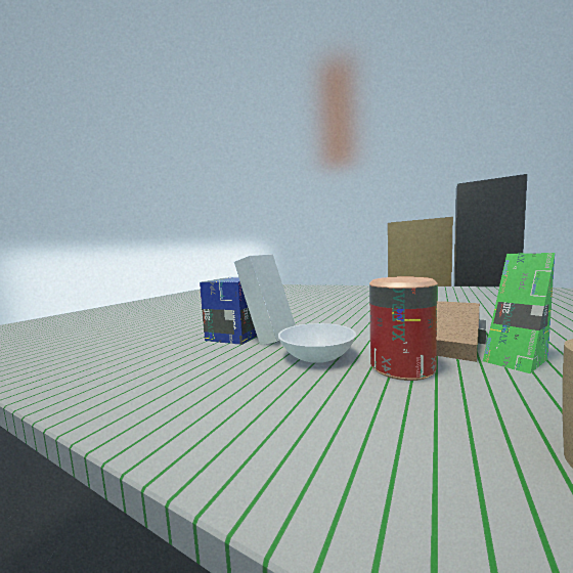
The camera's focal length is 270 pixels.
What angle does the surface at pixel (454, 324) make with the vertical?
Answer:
75 deg
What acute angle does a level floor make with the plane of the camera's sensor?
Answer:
83 deg
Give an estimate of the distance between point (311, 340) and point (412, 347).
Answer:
16.4 cm
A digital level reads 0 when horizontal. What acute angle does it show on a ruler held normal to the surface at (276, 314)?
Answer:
16 deg
